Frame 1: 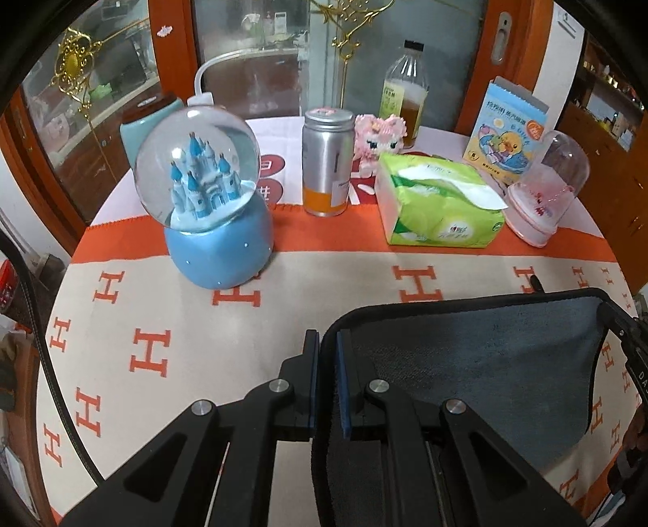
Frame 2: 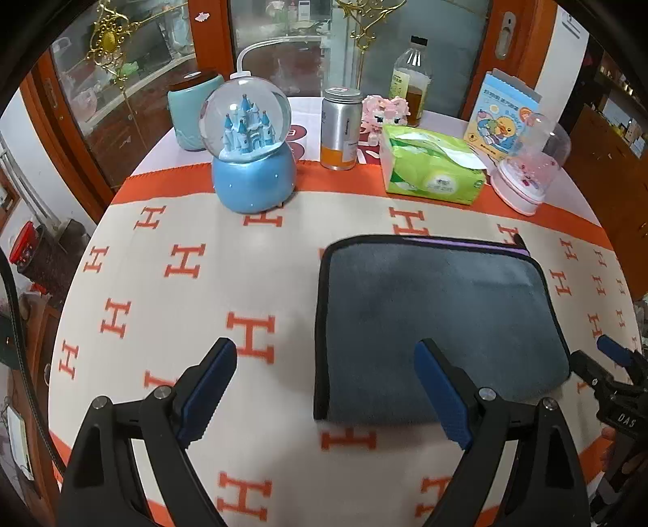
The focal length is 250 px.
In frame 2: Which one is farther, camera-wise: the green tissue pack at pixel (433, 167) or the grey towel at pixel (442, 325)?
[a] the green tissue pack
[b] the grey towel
a
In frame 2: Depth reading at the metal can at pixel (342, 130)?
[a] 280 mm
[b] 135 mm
a
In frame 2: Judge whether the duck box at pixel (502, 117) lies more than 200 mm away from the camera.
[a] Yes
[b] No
a
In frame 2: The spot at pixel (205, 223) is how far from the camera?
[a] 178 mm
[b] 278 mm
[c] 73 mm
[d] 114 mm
b
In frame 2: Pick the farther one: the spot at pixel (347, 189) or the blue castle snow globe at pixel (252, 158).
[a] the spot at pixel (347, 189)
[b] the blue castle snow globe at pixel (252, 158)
a
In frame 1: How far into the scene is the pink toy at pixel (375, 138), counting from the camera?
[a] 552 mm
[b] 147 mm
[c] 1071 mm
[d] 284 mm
d
